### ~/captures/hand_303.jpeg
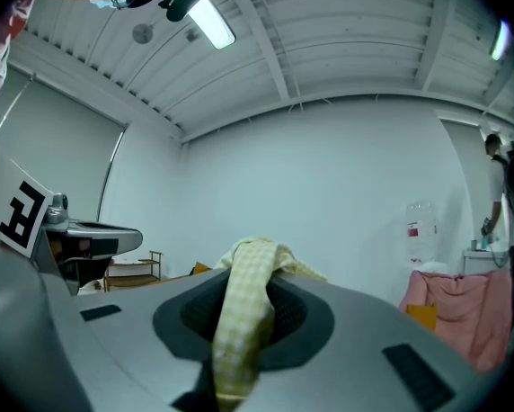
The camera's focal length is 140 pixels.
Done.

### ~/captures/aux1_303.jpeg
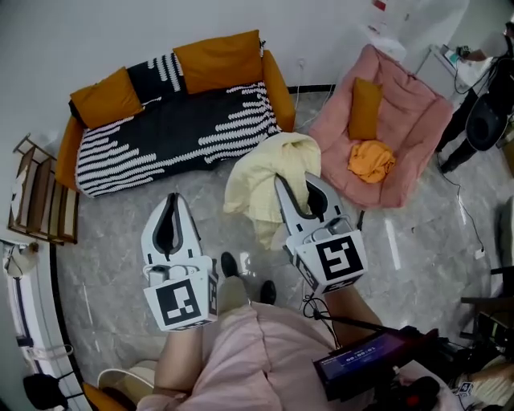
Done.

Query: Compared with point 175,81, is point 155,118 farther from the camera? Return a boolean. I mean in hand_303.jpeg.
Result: true
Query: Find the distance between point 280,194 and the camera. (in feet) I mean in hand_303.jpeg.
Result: About 4.2 feet.
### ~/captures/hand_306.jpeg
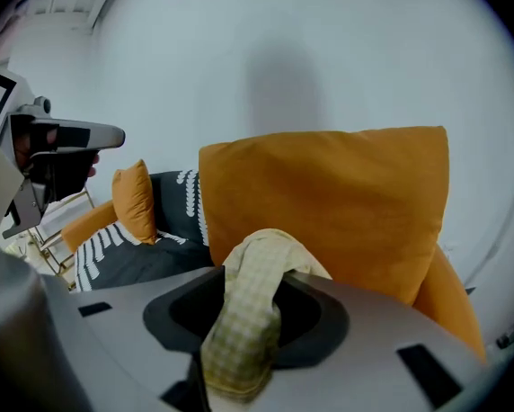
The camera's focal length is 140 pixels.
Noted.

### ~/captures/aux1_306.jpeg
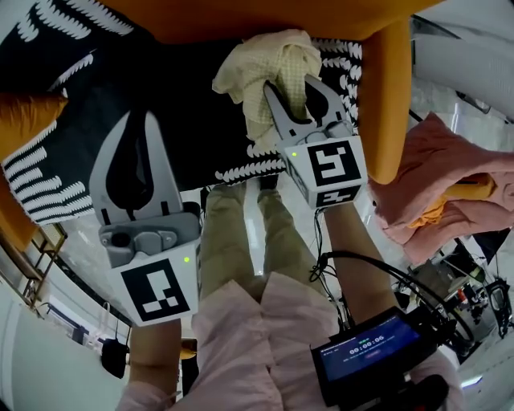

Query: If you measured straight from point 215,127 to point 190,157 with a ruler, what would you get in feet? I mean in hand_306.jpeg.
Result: Roughly 0.5 feet.
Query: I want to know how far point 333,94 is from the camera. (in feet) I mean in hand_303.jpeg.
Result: It's roughly 3.7 feet from the lens.
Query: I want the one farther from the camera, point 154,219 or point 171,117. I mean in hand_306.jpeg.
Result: That would be point 154,219.
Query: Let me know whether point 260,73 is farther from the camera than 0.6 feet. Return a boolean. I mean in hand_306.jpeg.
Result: true
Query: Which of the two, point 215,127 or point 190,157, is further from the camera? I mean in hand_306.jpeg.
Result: Point 190,157, I'd say.
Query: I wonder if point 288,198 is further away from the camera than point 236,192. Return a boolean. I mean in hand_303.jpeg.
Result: false
